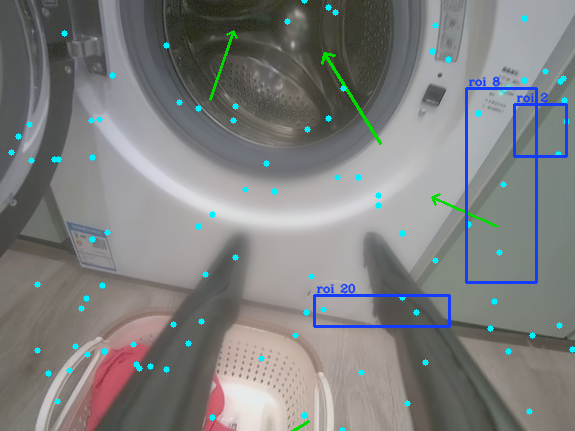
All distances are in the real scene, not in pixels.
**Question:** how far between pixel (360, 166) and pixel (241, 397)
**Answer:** 0.41 m

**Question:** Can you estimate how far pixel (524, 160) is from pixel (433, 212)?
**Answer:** 0.14 m

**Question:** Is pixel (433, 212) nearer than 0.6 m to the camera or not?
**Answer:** yes

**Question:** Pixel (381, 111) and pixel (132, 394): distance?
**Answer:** 0.37 m

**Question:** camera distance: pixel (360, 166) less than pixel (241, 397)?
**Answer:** yes

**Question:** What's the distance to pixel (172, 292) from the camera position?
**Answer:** 0.63 m

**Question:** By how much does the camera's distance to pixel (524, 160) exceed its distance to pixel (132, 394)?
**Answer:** 0.30 m

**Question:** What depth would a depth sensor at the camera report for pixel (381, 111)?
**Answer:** 0.36 m

